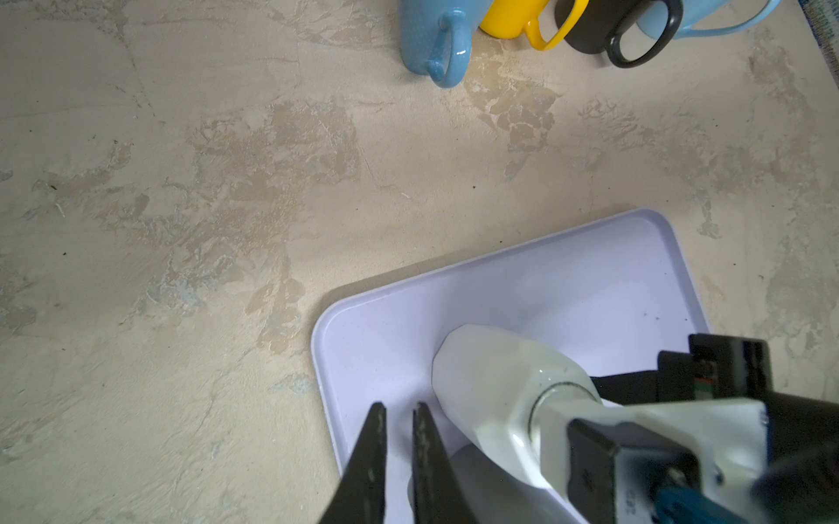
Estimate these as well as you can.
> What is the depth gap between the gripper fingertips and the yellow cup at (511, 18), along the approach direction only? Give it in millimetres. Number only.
288
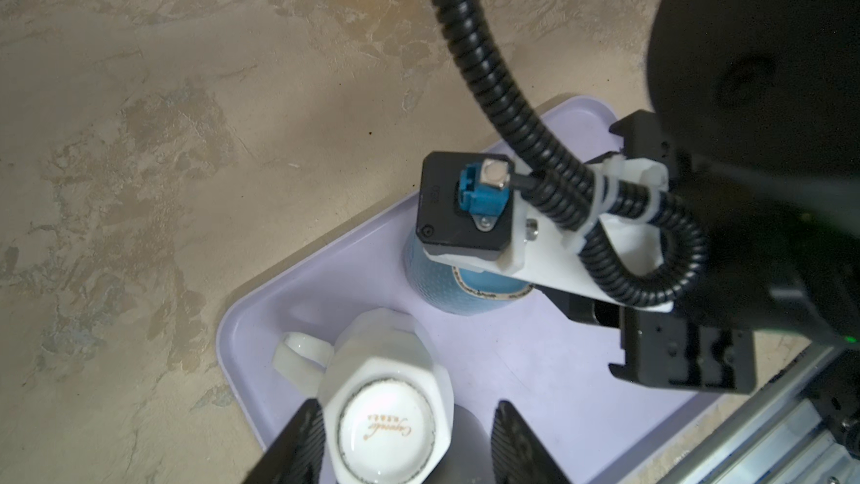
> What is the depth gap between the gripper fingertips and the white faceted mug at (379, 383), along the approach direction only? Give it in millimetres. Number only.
42
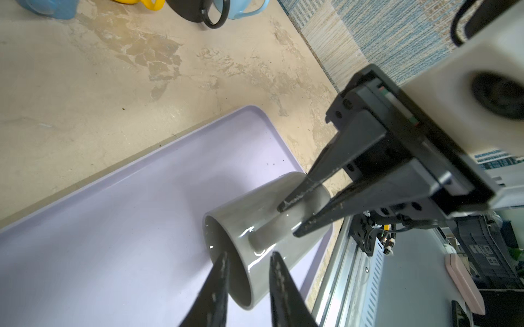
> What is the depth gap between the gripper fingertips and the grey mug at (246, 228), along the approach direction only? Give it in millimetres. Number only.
42
